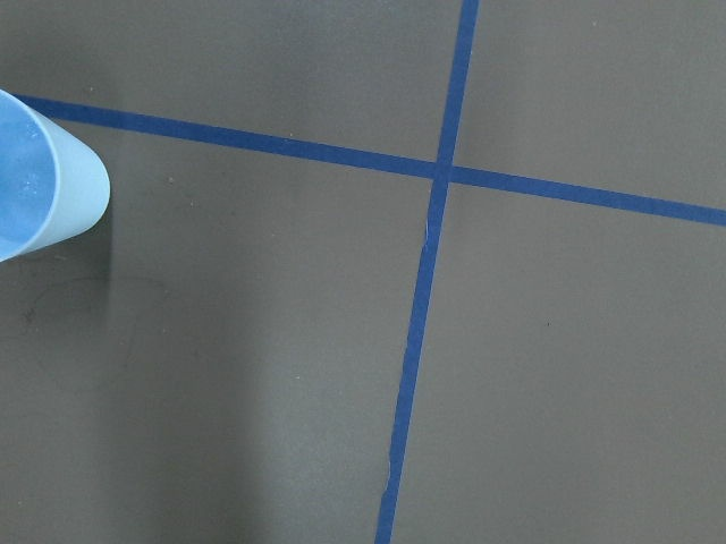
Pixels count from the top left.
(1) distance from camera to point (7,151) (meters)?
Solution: 0.282
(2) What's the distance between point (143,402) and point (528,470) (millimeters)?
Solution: 250
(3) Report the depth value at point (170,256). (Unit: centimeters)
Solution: 31.2
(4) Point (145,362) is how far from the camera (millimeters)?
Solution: 316
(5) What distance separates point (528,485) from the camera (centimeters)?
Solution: 34.8
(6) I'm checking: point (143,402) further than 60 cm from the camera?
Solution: no
